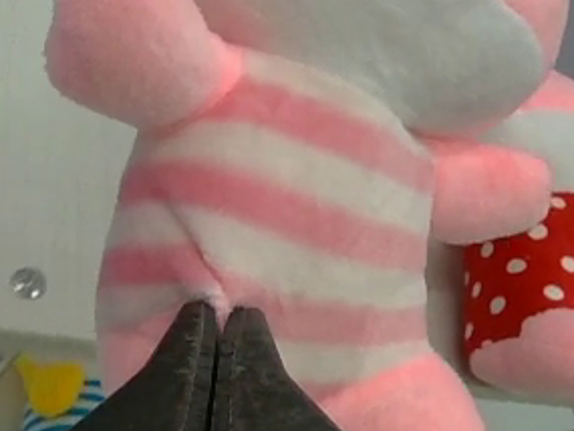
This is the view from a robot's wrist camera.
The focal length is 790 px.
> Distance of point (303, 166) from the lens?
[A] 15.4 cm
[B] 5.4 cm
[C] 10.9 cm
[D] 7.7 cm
[A]
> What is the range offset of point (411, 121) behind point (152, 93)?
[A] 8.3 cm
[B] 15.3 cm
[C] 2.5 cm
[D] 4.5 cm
[C]
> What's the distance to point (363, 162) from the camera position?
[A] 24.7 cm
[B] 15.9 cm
[B]
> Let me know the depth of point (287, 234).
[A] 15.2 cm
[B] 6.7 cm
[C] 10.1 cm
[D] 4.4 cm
[A]
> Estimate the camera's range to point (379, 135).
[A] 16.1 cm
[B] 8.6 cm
[A]
